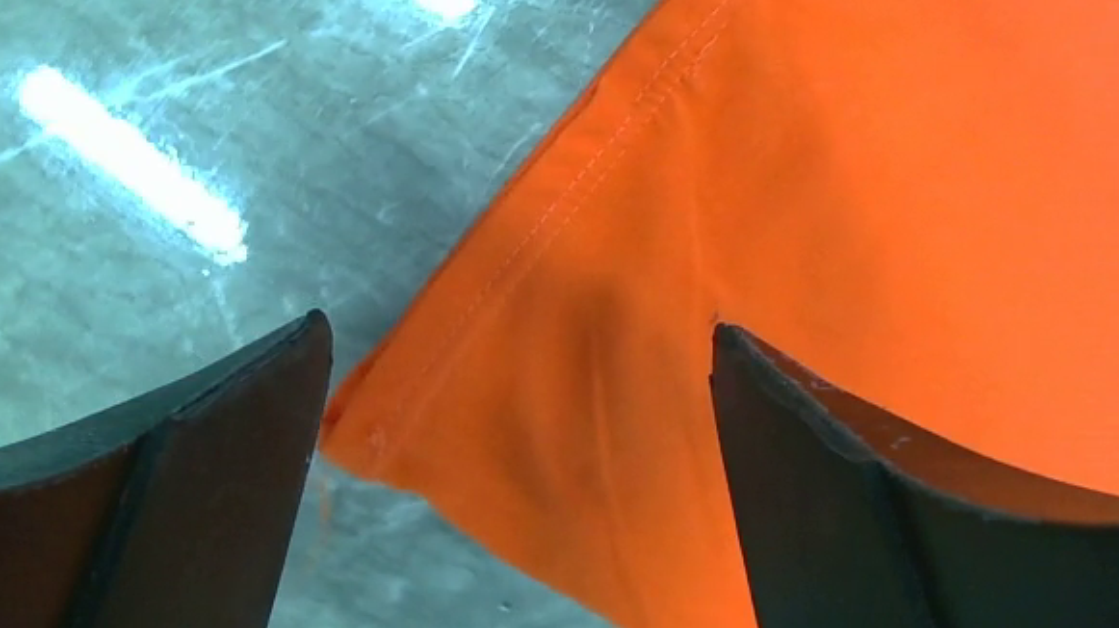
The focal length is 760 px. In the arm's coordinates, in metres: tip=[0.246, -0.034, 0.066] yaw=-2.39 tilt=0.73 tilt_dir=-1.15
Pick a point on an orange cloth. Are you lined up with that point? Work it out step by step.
Orange cloth: pixel (873, 147)
Spot straight below the gripper: (467, 271)
Offset right in the image: about 0.121 m
Offset up in the image: about 0.033 m
Image right, in the arm's axes = (cos(yaw), sin(yaw)) = (cos(-2.39), sin(-2.39)) = (-0.731, -0.683)
Image up, in the arm's axes = (-sin(yaw), cos(yaw)) = (0.683, -0.731)
Move = offset right * image right + offset up * image up = 0.121 * (-0.731, -0.683) + 0.033 * (0.683, -0.731) = (-0.066, -0.107) m
New position = tip + move = (0.246, -0.034) + (-0.066, -0.107) = (0.180, -0.141) m
Length of the move = sqrt((-0.066)^2 + (-0.107)^2) = 0.126 m
Lined up (within 0.02 m)? 0.126 >= 0.02, so no
